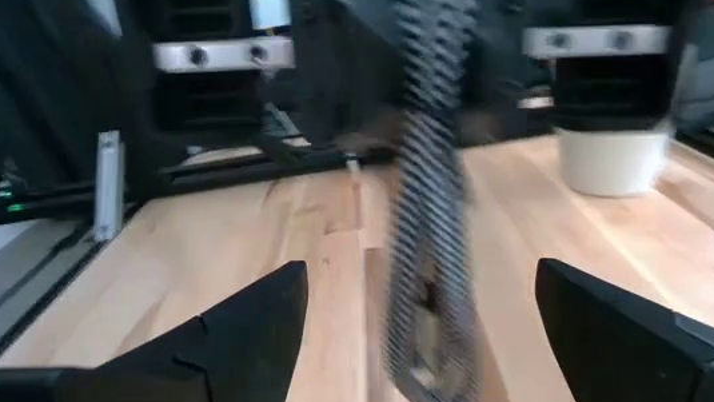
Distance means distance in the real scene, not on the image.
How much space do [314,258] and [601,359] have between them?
1.185 feet

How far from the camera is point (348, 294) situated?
366mm

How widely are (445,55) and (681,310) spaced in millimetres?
294

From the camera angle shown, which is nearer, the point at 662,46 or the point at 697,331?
the point at 697,331

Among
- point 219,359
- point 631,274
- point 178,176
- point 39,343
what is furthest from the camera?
point 178,176

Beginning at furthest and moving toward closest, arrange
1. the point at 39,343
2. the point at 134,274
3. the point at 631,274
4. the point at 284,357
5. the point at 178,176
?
the point at 178,176
the point at 134,274
the point at 39,343
the point at 631,274
the point at 284,357

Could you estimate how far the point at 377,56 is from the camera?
0.331 ft

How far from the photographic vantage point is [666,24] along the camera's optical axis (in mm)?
94

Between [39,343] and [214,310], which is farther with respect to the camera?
[39,343]

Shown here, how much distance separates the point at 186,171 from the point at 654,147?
0.601 m

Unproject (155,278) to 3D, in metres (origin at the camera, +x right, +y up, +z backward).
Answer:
(-0.200, -0.077, -0.444)

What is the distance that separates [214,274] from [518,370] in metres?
0.294

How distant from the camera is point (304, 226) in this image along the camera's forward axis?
48.7cm

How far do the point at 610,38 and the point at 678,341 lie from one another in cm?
7.8

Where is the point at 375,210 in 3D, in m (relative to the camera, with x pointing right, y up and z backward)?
(0.022, -0.010, -0.489)

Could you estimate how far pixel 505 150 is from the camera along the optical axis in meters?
0.570

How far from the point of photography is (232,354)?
6.6 cm

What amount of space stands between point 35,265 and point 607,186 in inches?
103.39

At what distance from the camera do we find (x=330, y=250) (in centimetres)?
43.3

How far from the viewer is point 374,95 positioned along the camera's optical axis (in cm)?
10.3

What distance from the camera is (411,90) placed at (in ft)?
0.331

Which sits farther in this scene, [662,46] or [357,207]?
[357,207]

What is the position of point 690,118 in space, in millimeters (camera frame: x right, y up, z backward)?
(402, 100, -492)
